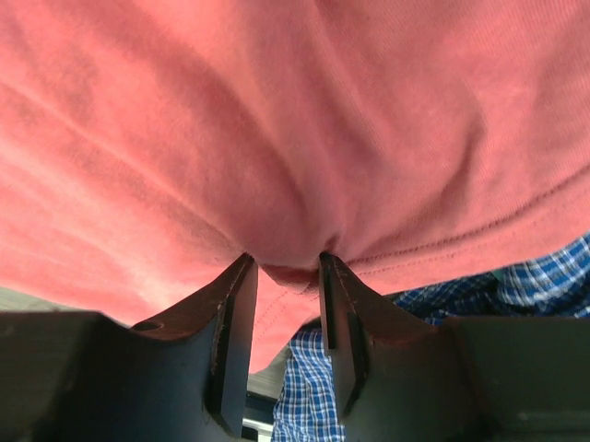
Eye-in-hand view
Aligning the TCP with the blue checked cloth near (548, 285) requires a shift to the right.
